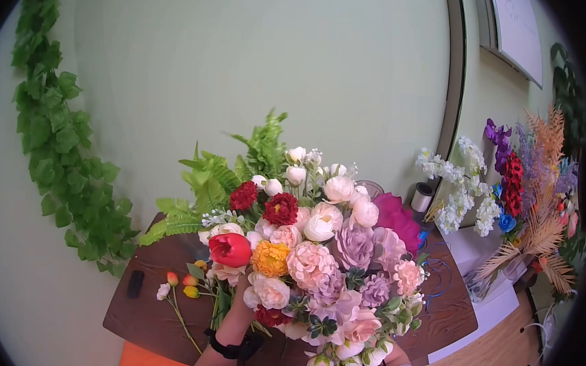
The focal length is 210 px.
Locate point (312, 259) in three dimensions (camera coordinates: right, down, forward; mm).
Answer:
(17, 65, 168)

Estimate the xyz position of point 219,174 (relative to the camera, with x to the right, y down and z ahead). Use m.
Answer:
(-0.090, -0.010, 0.244)

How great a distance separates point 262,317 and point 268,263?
0.063m

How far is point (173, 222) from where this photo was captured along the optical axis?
252 millimetres

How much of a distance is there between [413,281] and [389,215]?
0.093 metres

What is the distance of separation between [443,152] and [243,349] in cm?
84.4

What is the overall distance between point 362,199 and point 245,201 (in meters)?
0.134

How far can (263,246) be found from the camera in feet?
0.642

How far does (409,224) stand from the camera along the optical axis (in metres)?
0.224

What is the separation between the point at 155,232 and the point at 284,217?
18.6 cm

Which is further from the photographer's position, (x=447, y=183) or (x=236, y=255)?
(x=447, y=183)

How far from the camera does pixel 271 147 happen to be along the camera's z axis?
0.328m

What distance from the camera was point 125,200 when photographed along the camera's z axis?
604 mm

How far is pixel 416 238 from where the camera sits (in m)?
0.215

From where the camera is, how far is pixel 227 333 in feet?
0.905

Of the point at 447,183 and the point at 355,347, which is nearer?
the point at 355,347

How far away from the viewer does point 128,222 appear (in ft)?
2.250

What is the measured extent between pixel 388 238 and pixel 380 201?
0.254ft

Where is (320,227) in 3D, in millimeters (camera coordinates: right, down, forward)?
(25, 40, 183)

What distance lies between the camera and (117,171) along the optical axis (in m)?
0.515
